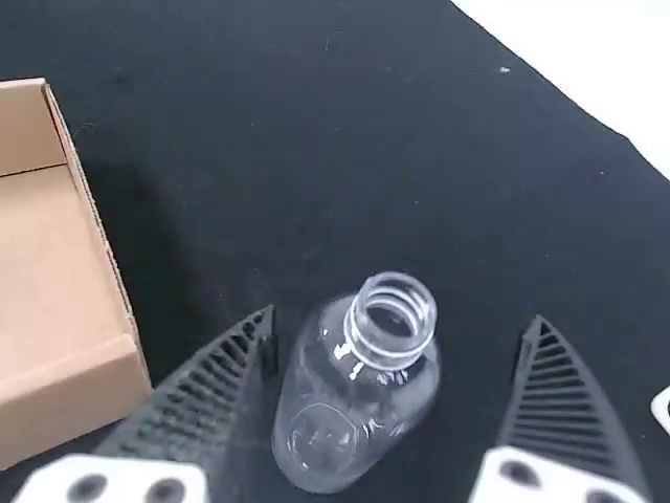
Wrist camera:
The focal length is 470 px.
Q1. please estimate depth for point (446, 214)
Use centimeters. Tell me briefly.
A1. The camera sees point (446, 214) at a depth of 28.2 cm.

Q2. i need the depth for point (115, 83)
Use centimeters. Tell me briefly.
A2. The camera depth at point (115, 83) is 29.0 cm.

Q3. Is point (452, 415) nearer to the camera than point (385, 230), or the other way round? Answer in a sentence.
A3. Between point (385, 230) and point (452, 415), the lens is nearest to point (452, 415).

